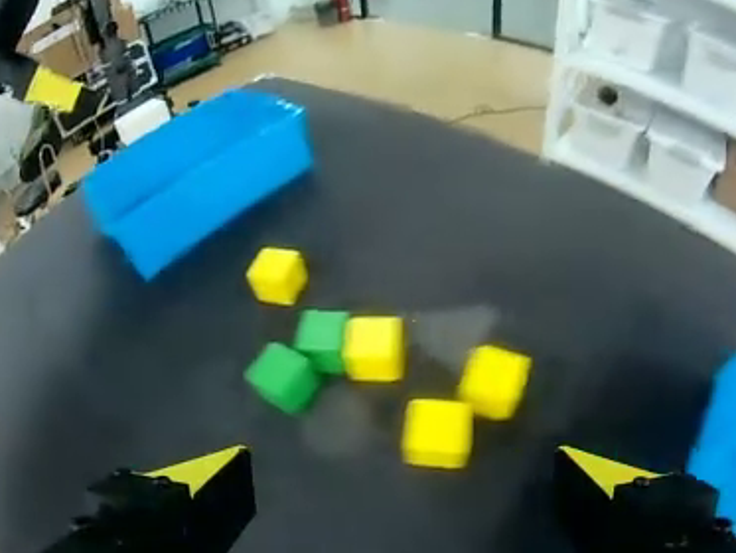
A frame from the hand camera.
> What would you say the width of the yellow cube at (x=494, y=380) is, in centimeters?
3.7 cm wide.
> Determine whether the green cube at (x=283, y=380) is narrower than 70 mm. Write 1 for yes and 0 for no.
1
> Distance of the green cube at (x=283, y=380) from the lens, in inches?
Looks like 9.5 in.
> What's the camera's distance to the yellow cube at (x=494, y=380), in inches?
Maybe 9.2 in.
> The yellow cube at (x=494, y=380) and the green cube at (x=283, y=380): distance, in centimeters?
That's roughly 12.5 cm.
